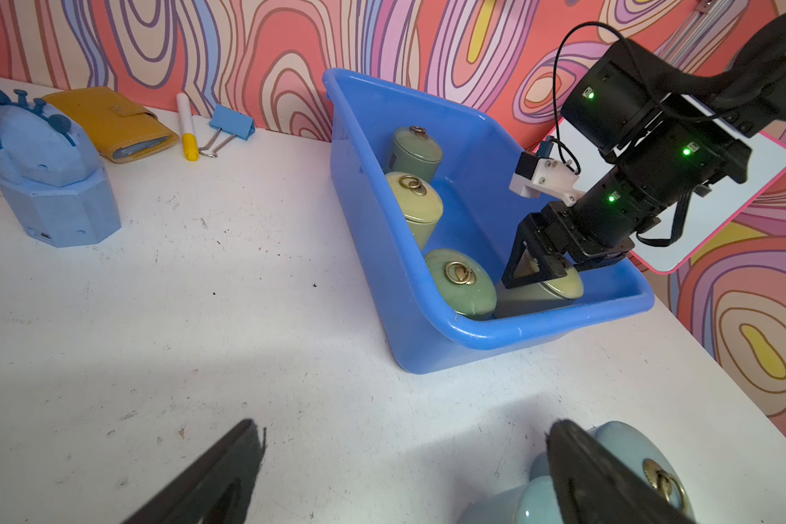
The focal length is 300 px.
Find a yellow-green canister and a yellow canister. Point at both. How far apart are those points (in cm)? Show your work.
Yellow-green canister: pixel (415, 157), depth ≈ 42.3 cm
Yellow canister: pixel (418, 198), depth ≈ 33.0 cm
Gap across the image ≈ 7.2 cm
Depth gap = 42.3 − 33.0 = 9.3 cm
Distance = √(gap across the image² + depth gap²) = √(7.2² + 9.3²) = 11.8 cm
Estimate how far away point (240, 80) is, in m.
0.455
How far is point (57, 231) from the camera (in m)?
0.246
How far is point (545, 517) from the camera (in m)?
0.175
